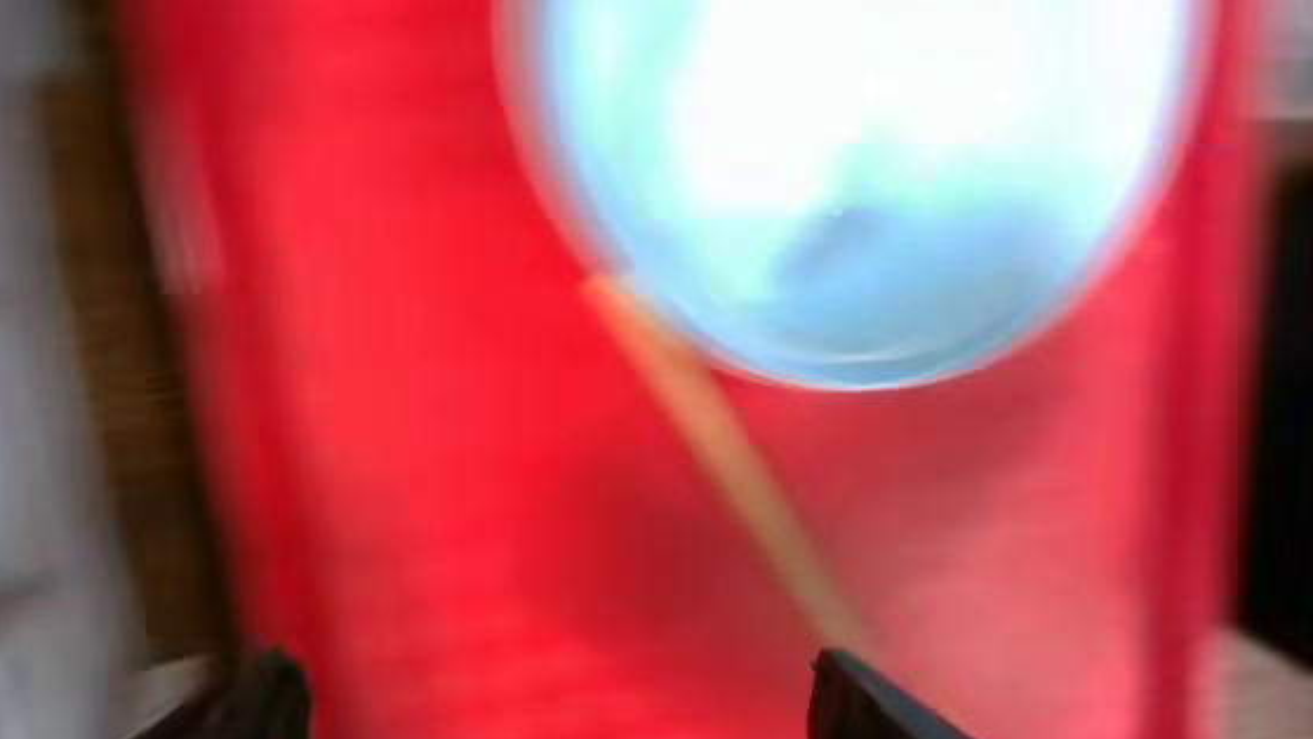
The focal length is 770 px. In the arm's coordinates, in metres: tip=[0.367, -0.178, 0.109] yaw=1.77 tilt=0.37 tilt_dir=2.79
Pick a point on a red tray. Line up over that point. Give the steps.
Red tray: at (500, 570)
Spot straight below the gripper: (475, 483)
Offset right in the picture ≈ 0.006 m
Offset up in the picture ≈ -0.026 m
Picture right, in the arm's axes = (cos(yaw), sin(yaw)) = (cos(1.77), sin(1.77)) = (-0.198, 0.980)
Picture up, in the arm's axes = (-sin(yaw), cos(yaw)) = (-0.980, -0.198)
Move = offset right * picture right + offset up * picture up = 0.006 * (-0.198, 0.980) + (-0.026) * (-0.980, -0.198) = (0.024, 0.011) m
New position = tip + move = (0.367, -0.178) + (0.024, 0.011) = (0.391, -0.167) m
Distance to move = sqrt(0.024^2 + 0.011^2) = 0.026 m
Lined up before moving (within 0.02 m)? 0.026 >= 0.02, so no
